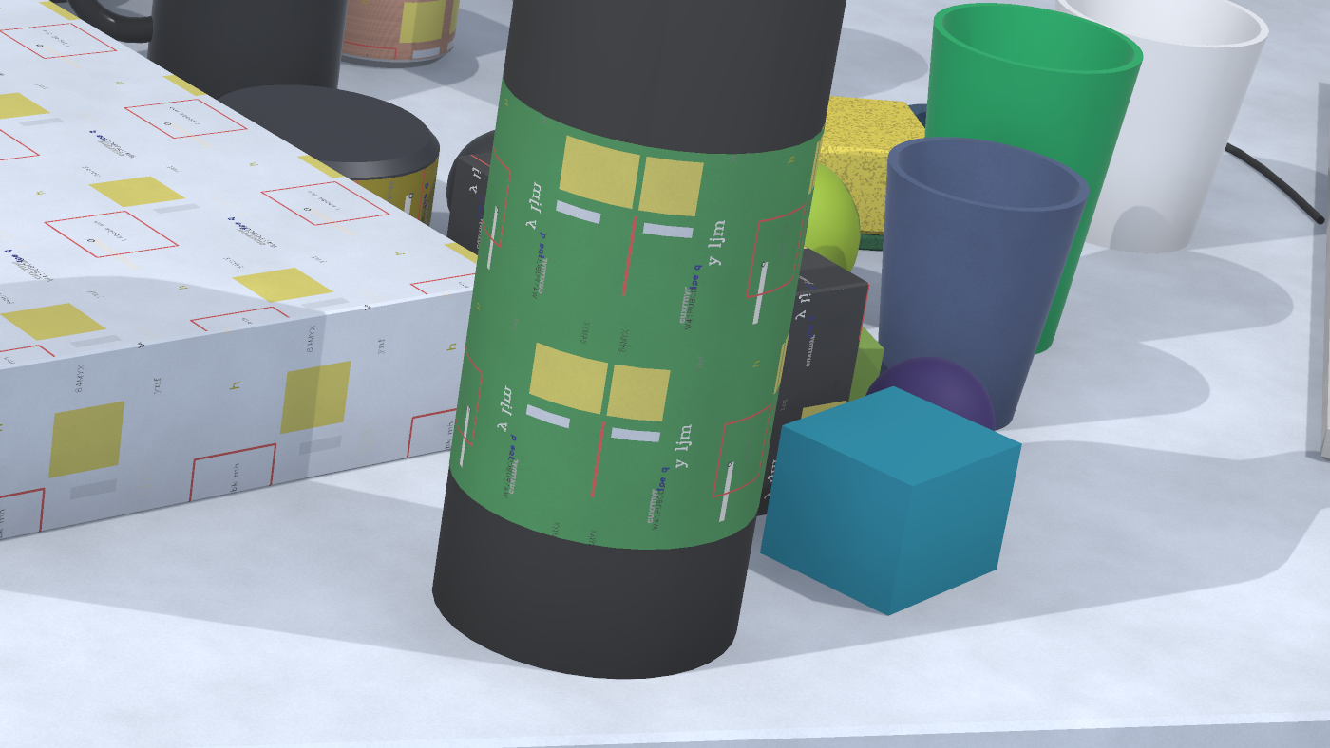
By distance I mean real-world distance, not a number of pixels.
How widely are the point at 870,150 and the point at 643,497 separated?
1.233ft

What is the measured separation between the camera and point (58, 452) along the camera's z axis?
3.470 feet

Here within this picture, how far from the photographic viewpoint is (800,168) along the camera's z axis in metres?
0.999

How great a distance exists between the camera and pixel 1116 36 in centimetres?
129.8

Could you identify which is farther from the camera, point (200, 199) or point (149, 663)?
point (200, 199)

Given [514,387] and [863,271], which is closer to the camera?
[514,387]

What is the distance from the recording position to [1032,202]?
1.247m

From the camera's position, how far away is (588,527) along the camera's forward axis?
1016mm

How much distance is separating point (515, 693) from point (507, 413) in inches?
2.99

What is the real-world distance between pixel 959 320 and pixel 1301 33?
0.569 m

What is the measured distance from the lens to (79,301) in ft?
3.554

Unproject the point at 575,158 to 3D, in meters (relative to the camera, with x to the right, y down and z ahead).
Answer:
(-0.023, -0.056, 0.982)

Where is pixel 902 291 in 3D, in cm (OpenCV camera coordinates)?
(7.7, -2.7, 121.9)

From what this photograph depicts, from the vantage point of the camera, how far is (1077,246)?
1.294 meters

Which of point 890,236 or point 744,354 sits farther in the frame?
point 890,236

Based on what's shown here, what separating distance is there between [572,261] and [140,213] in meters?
0.214

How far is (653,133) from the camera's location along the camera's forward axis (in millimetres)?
973

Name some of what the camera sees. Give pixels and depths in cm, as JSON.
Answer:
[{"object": "block", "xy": [889, 499], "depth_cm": 108.7}]
